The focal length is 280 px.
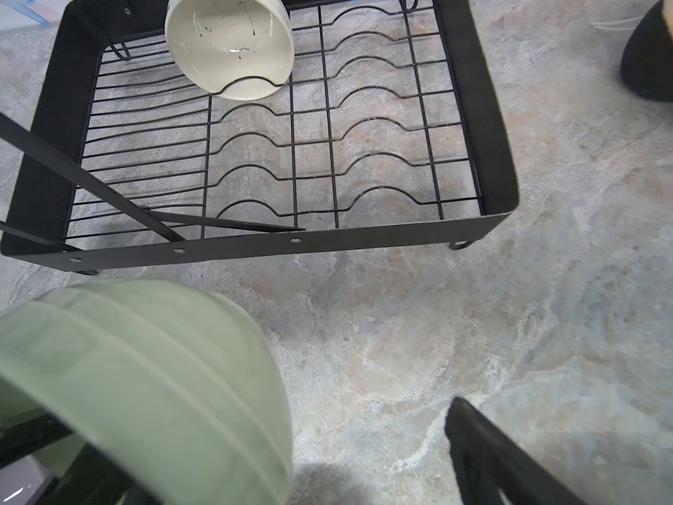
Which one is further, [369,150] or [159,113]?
[159,113]

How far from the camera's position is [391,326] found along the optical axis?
256mm

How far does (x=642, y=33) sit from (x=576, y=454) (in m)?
0.334

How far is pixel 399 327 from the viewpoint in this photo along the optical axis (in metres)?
0.256

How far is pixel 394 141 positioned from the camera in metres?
0.297

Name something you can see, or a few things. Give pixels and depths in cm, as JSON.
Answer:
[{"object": "cream round bowl", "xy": [232, 43], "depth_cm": 28.5}]

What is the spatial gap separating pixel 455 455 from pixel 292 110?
316 millimetres

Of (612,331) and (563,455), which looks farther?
(612,331)

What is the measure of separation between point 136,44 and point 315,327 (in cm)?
43.2

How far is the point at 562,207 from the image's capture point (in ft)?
0.909

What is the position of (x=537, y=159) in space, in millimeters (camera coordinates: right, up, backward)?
(195, 84, -291)

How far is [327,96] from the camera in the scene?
0.313m

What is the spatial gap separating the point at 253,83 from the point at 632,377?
0.429 metres

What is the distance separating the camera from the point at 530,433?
22.9cm

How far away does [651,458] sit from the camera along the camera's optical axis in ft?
0.731

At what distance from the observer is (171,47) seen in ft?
0.833

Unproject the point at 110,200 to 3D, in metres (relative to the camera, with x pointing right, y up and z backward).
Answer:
(-0.128, 0.027, -0.152)

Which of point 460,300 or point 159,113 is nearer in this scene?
point 460,300
